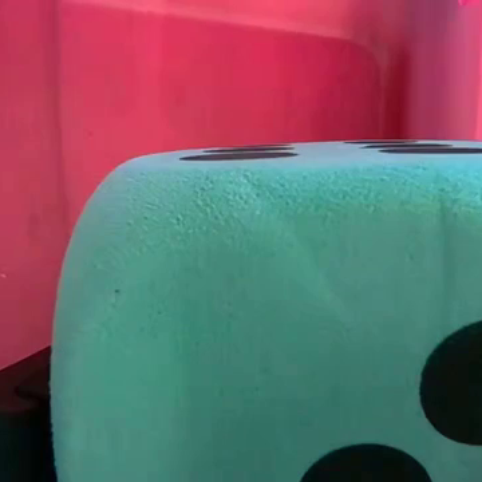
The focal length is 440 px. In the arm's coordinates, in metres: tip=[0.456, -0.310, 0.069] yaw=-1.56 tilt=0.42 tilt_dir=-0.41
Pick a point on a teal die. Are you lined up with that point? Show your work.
Teal die: pixel (360, 309)
Spot straight below the gripper: (336, 315)
Gap right in the image ~ -0.013 m (as if seen from straight overhead; perspective puts the point's pixel right of the landing spot)
Gap up in the image ~ 0.009 m
Image right, in the arm's axes = (cos(yaw), sin(yaw)) = (cos(-1.56), sin(-1.56)) = (0.011, -1.000)
Image up, in the arm's axes = (-sin(yaw), cos(yaw)) = (1.000, 0.011)
Move = gap right * image right + gap up * image up = -0.013 * (0.011, -1.000) + 0.009 * (1.000, 0.011) = (0.009, 0.013) m
Target = tip + move = (0.456, -0.310) + (0.009, 0.013) = (0.465, -0.297) m
Length of the move = sqrt(0.009**2 + 0.013**2) = 0.016 m
Lined up (within 0.02 m)? 0.016 < 0.02, so yes
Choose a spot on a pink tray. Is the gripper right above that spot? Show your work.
Pink tray: pixel (31, 91)
Spot straight below the gripper: (336, 315)
Gap right in the image ~ -0.095 m
Gap up in the image ~ 0.074 m
Image right, in the arm's axes = (cos(yaw), sin(yaw)) = (cos(-1.56), sin(-1.56)) = (0.011, -1.000)
Image up, in the arm's axes = (-sin(yaw), cos(yaw)) = (1.000, 0.011)
Move = gap right * image right + gap up * image up = -0.095 * (0.011, -1.000) + 0.074 * (1.000, 0.011) = (0.073, 0.096) m
Target = tip + move = (0.456, -0.310) + (0.073, 0.096) = (0.529, -0.214) m
Length of the move = sqrt(0.073**2 + 0.096**2) = 0.121 m
Lined up (within 0.02 m)? 0.121 >= 0.02, so no
